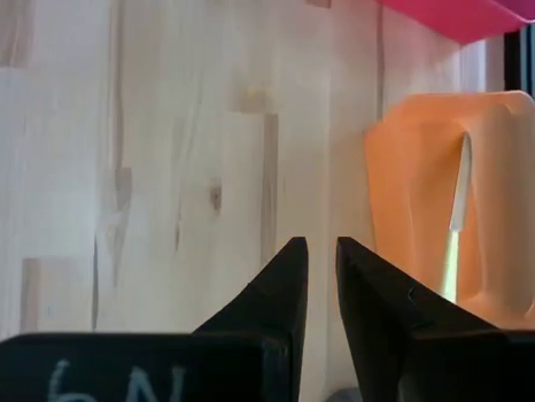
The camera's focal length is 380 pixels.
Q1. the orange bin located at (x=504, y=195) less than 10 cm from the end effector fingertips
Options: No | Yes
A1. No

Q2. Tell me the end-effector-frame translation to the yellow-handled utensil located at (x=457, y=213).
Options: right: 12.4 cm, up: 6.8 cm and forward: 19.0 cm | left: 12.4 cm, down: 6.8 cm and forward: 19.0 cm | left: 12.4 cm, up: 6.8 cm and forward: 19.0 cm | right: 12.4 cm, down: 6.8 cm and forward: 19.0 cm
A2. right: 12.4 cm, down: 6.8 cm and forward: 19.0 cm

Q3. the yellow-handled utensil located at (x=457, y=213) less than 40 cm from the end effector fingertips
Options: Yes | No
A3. Yes

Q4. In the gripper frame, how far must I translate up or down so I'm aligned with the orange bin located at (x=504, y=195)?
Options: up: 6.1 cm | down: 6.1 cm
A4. down: 6.1 cm

